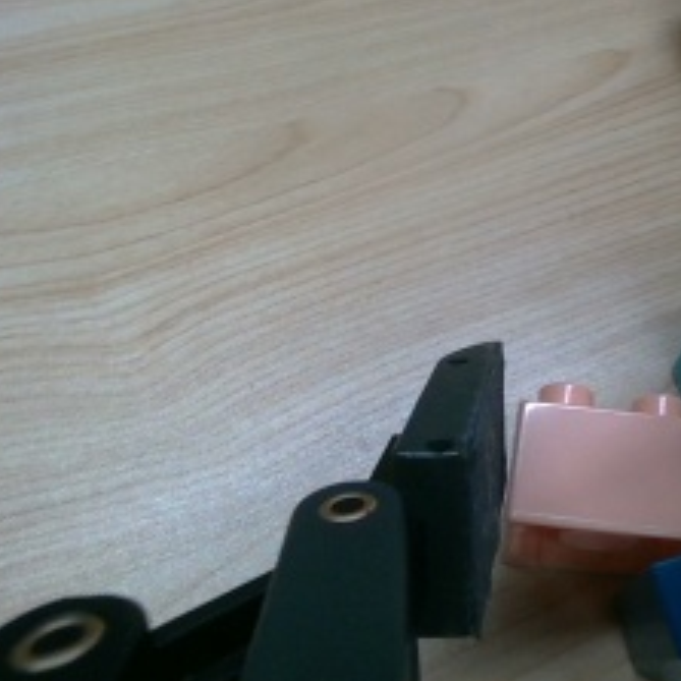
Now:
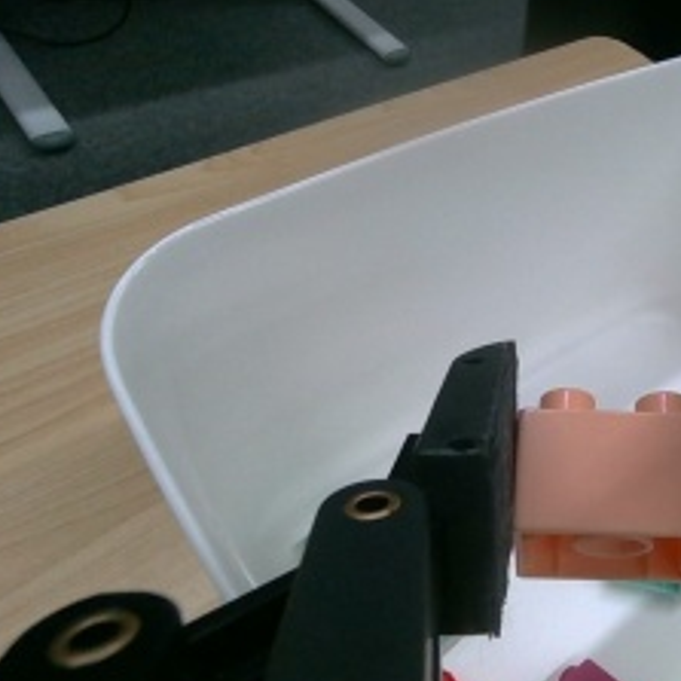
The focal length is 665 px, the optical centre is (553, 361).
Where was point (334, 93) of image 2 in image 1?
out of view
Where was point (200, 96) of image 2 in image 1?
out of view
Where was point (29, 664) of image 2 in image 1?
on the gripper
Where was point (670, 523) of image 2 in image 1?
moved
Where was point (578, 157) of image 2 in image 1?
out of view
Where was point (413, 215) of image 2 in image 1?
out of view
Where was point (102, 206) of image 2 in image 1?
out of view
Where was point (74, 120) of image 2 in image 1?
out of view
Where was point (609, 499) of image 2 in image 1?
moved
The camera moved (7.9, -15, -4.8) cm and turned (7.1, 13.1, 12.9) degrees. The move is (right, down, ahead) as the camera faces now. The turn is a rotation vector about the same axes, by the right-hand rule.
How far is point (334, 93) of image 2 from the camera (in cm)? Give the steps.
Match in image 1: out of view, so can't triangulate
Estimated depth ≈ 151.2 cm
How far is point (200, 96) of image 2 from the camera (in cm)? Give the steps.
Match in image 1: out of view, so can't triangulate
Estimated depth ≈ 142.1 cm
